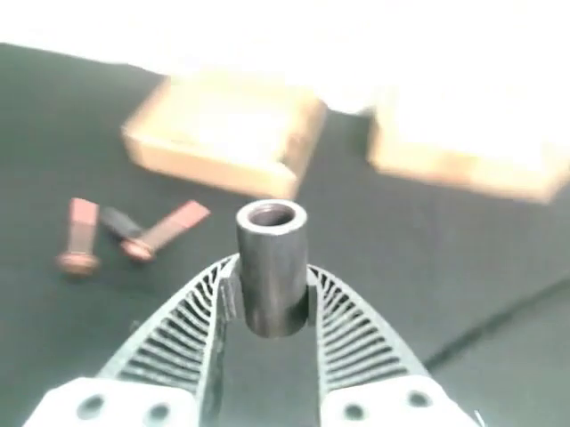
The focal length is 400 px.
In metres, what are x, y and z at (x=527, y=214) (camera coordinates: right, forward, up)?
(0.248, 0.430, -0.001)

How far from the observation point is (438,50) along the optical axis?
17.41 inches

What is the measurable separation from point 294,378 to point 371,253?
0.136 m

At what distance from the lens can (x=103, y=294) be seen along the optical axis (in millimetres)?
324

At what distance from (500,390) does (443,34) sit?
34.8 centimetres

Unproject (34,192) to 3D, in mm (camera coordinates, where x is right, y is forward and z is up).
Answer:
(-247, 383, 20)

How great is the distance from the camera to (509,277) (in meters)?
0.374

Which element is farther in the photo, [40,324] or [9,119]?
[9,119]

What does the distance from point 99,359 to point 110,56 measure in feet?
1.251

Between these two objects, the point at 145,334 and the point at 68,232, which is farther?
the point at 68,232

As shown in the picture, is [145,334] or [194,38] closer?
[145,334]

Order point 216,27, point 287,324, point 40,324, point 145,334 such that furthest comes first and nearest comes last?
point 216,27, point 40,324, point 287,324, point 145,334

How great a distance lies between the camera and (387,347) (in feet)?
0.298

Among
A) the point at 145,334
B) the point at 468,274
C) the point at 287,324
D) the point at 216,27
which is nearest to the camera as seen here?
the point at 145,334

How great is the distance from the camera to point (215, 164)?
0.372m

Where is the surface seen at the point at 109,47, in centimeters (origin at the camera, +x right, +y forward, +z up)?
(-22.7, 49.7, 20.5)

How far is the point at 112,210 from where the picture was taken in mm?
375

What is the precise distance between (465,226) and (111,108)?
41.4 centimetres

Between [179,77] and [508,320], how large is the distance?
1.304 ft

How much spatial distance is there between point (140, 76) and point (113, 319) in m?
0.335

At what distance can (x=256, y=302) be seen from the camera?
11.7cm

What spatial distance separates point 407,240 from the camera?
0.390 meters

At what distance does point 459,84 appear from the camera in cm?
48.7
